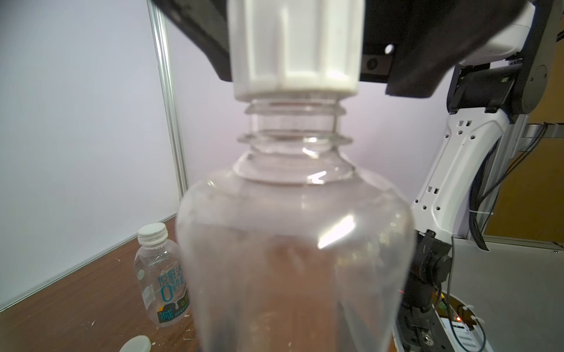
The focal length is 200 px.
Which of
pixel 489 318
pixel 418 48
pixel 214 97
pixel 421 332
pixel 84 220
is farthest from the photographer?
pixel 214 97

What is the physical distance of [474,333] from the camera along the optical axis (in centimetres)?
32.4

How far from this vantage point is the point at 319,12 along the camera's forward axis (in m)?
0.04

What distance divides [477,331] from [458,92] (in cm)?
36.6

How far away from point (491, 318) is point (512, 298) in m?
0.10

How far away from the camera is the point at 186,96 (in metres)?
0.67

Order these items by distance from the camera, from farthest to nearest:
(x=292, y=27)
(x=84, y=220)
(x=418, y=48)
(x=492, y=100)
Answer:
(x=84, y=220) → (x=492, y=100) → (x=418, y=48) → (x=292, y=27)

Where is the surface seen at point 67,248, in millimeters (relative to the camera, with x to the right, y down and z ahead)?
(-523, 128, 476)

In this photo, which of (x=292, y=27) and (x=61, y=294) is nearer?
(x=292, y=27)

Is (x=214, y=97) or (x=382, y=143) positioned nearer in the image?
(x=382, y=143)

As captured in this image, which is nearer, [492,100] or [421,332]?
[492,100]

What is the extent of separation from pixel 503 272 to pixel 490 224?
0.471 feet

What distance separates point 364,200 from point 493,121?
13.36 inches

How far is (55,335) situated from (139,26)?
0.71 metres

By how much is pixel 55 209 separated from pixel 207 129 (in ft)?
1.39

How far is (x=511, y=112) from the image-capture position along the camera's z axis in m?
0.26

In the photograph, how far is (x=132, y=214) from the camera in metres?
0.61

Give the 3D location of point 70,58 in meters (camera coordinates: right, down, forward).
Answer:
(-0.476, -0.282, 0.443)

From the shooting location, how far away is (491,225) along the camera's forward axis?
0.55 metres

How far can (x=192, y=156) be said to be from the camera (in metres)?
0.73

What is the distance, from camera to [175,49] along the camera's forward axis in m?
0.63

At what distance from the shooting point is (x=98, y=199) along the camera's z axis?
52.5 cm

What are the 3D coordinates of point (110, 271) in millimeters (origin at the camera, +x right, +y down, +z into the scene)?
(-416, 180, 476)
